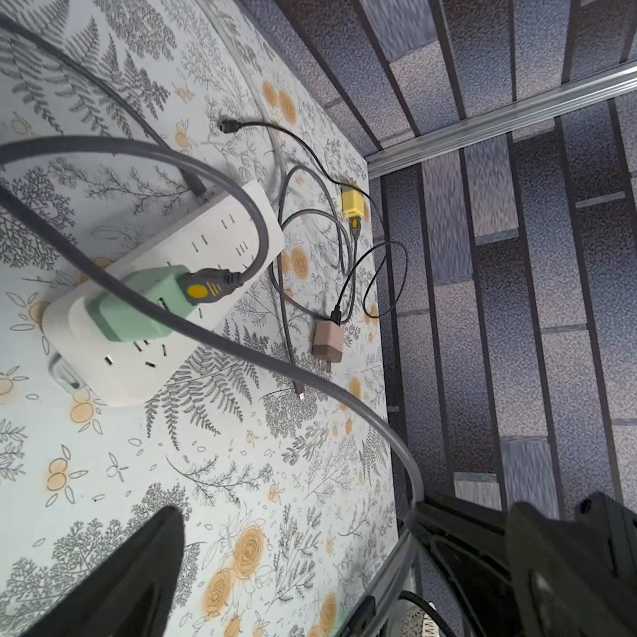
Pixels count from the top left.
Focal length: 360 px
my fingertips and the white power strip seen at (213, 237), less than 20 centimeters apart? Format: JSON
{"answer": false}

